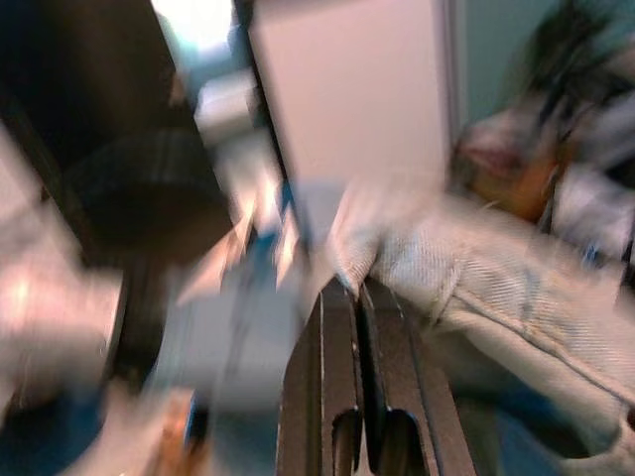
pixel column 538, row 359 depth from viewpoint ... 0.097 metres
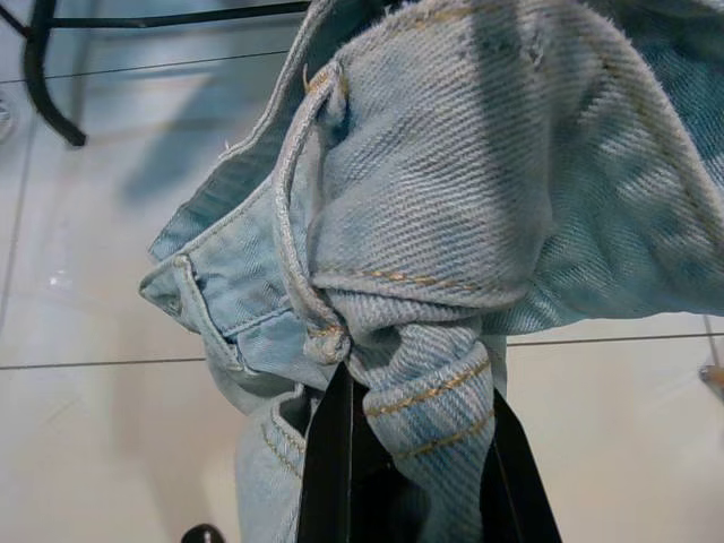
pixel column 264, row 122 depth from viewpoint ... 0.109 metres
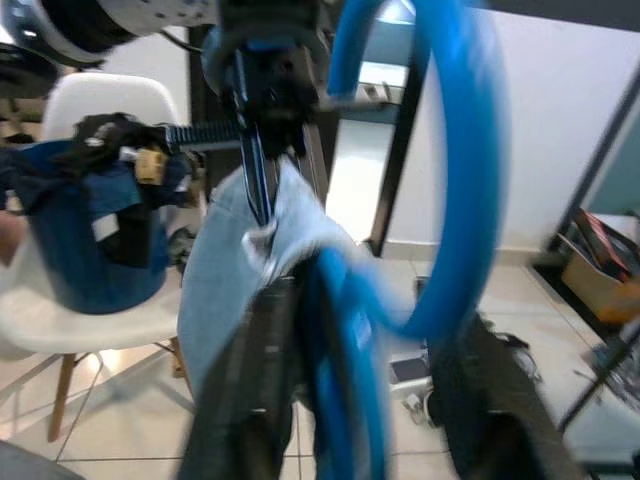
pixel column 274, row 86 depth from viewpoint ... 0.192 metres
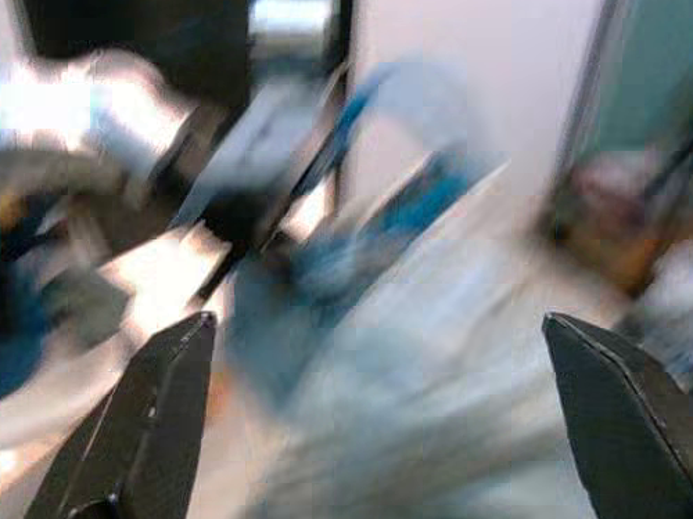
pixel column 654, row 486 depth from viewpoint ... 0.075 metres
